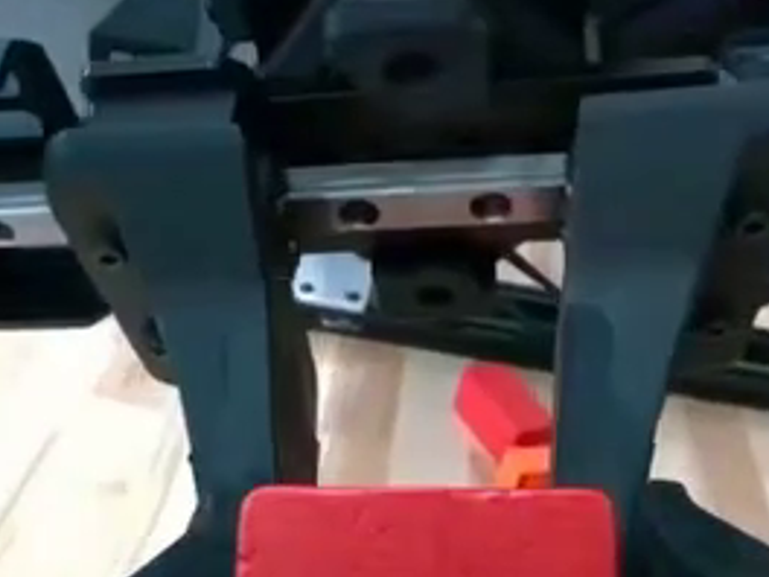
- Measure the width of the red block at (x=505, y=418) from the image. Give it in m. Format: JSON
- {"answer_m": 0.042}
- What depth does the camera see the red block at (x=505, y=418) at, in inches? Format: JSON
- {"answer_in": 20.8}
